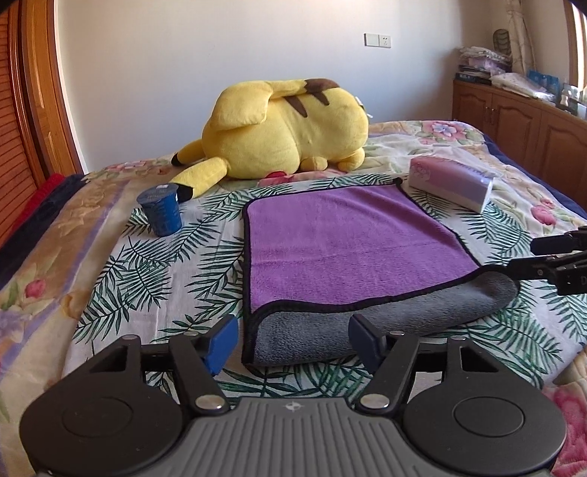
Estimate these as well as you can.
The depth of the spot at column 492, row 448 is 3.3 cm.
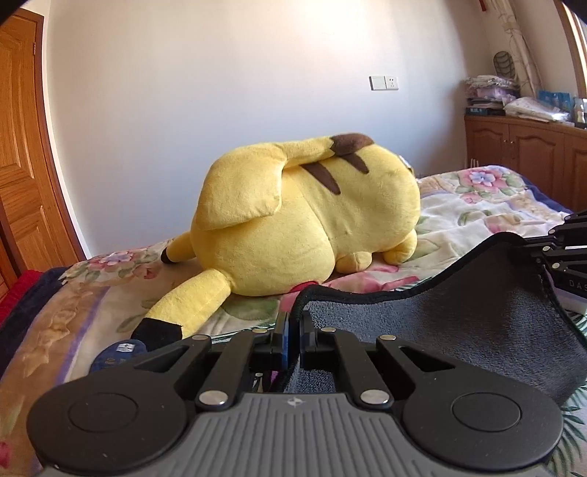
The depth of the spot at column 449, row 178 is 71.6 cm.
